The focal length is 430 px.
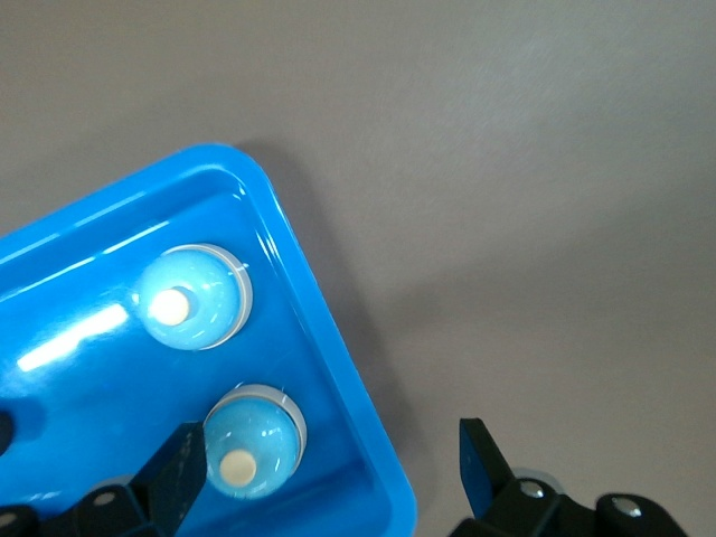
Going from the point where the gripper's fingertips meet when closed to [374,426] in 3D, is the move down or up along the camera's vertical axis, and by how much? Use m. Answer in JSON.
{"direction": "down", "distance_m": 0.028}

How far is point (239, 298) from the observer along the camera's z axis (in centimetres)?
25.4

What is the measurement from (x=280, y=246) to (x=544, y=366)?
178mm

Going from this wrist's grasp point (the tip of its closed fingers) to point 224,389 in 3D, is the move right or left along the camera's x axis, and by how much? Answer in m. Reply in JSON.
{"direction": "left", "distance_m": 0.077}

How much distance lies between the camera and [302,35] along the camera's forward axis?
25.5 centimetres

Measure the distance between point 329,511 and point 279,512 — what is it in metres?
0.034

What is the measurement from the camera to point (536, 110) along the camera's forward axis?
9.99 inches

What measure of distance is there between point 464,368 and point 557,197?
0.389 ft

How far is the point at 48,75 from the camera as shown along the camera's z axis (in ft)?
0.868

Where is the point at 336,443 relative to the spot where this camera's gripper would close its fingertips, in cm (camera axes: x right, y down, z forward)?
(-0.5, 5.2, 11.5)

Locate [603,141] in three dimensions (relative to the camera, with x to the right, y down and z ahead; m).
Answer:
(0.144, -0.076, 0.254)

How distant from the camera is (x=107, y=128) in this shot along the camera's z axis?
0.874ft

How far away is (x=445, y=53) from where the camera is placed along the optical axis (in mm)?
253

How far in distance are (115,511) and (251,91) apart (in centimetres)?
23.0

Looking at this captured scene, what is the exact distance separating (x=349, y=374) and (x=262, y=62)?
0.191 meters

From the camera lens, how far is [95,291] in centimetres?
27.5

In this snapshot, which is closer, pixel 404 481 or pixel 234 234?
pixel 404 481

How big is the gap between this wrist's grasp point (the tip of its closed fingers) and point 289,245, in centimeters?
10.6

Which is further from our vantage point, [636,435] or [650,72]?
[636,435]

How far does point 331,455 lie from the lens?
0.280 meters

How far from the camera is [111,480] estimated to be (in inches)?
11.21

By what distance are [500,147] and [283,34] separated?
0.146 m

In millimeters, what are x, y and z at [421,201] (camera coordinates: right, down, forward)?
(37, -41, 262)

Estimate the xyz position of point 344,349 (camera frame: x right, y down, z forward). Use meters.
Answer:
(-0.009, 0.044, 0.239)

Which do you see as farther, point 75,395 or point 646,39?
point 75,395
